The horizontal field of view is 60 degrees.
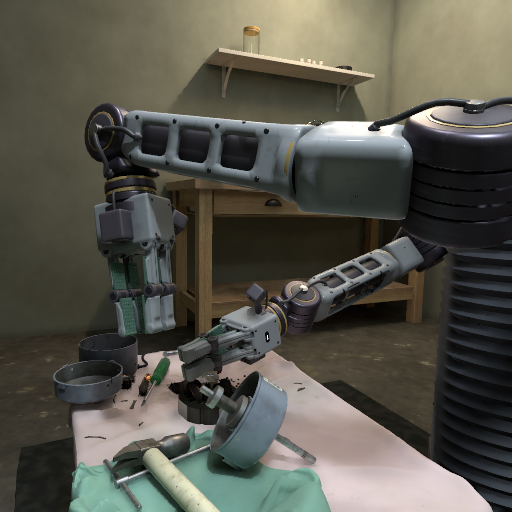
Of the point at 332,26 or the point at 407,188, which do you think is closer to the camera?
the point at 407,188

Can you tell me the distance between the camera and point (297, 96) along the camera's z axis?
297.3cm

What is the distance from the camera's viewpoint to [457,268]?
0.72 metres

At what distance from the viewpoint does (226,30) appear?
2.72 m

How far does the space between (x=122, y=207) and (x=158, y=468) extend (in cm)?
29.7

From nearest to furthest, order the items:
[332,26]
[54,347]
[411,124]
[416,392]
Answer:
1. [411,124]
2. [416,392]
3. [54,347]
4. [332,26]

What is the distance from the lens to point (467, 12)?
266.4cm

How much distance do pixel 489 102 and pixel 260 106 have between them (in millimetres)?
2665

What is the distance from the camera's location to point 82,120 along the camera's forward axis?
244.2cm

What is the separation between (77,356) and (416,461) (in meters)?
1.96

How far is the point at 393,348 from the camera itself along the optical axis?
2373mm

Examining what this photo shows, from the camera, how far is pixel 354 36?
3.10m

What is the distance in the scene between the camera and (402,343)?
8.078 feet

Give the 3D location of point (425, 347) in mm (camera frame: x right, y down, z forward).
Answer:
(927, 500, 2400)

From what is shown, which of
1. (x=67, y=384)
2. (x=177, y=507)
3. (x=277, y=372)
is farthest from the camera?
(x=277, y=372)

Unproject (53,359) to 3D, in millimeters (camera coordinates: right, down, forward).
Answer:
(-976, 499, 2115)

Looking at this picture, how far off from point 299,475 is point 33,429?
1292 mm

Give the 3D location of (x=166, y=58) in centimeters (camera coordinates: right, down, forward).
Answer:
(-52.8, -116.5, 258.9)

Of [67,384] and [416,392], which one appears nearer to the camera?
[67,384]

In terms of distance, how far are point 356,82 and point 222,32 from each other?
978 mm

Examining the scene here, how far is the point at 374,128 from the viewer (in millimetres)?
378

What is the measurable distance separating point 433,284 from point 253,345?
8.491 feet

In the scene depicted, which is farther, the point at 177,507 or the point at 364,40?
the point at 364,40
